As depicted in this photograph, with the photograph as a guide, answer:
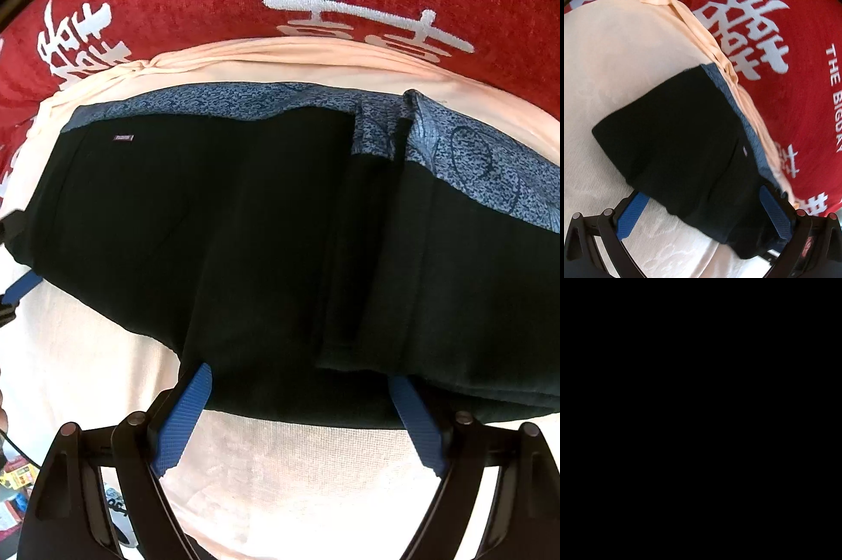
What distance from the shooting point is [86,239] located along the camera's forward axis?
16.8 cm

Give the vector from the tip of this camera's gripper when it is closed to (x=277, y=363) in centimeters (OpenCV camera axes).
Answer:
(-1.2, -0.6, -1.2)

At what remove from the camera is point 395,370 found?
0.282ft

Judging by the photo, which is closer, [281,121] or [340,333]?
[340,333]

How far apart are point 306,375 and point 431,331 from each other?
0.057m

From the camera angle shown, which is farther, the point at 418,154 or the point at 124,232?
the point at 124,232

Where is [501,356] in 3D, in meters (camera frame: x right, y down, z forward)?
(0.091, 0.031, 0.078)

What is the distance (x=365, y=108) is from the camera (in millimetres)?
118

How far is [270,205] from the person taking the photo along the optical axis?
0.129 metres

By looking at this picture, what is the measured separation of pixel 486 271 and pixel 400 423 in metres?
0.079

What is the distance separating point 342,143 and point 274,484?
7.88 inches

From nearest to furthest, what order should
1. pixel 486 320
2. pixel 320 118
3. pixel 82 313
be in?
pixel 486 320, pixel 320 118, pixel 82 313

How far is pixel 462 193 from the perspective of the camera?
9.9 centimetres

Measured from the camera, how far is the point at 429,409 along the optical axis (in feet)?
0.222

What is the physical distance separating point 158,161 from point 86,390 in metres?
0.213

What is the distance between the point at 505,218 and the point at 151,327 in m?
0.206

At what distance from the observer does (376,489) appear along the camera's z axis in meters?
0.111

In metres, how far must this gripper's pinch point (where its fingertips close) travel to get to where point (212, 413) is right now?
0.065

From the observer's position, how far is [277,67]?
7.31 inches

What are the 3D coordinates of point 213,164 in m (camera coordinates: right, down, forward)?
(-0.044, -0.074, 0.156)

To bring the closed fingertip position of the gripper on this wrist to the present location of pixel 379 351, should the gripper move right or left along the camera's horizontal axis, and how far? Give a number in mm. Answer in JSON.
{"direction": "right", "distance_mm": 25}

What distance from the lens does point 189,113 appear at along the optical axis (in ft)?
0.550

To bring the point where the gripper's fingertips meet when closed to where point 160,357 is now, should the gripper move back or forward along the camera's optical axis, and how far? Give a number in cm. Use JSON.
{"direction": "forward", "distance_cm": 4.2}

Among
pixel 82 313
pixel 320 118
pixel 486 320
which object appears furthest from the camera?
pixel 82 313

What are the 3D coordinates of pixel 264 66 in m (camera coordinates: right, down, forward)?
(-0.018, -0.198, 0.188)

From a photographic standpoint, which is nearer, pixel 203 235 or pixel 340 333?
pixel 340 333

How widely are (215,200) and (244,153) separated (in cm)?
3.5
